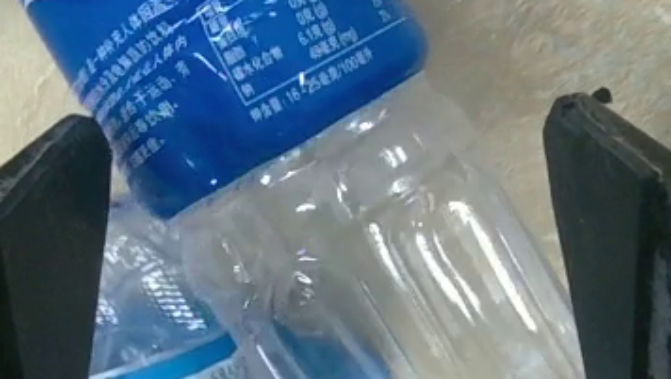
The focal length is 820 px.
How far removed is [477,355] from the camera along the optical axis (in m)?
0.196

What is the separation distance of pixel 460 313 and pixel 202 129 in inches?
3.51

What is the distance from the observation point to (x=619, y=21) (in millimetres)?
206

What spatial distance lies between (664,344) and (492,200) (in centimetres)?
10.5

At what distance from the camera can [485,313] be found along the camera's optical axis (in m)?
0.195

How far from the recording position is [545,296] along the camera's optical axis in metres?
0.196

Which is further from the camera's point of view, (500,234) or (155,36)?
(500,234)

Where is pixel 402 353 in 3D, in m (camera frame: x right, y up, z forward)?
(0.016, -0.039, 0.195)

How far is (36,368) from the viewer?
4.03 inches

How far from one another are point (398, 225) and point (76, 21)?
0.087 metres

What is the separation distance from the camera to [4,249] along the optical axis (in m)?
0.095

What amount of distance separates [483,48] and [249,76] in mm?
94

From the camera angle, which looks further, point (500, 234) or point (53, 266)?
point (500, 234)

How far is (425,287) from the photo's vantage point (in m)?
0.195

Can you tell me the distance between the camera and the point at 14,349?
0.315 ft

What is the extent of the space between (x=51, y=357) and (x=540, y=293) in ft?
0.406

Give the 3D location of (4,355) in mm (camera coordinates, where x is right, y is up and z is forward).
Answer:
(-40, -20, 95)

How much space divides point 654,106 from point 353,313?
9.0 centimetres

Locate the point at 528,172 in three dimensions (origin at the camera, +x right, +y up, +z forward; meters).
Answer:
(0.048, 0.004, 0.206)

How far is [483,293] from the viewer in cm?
19.5
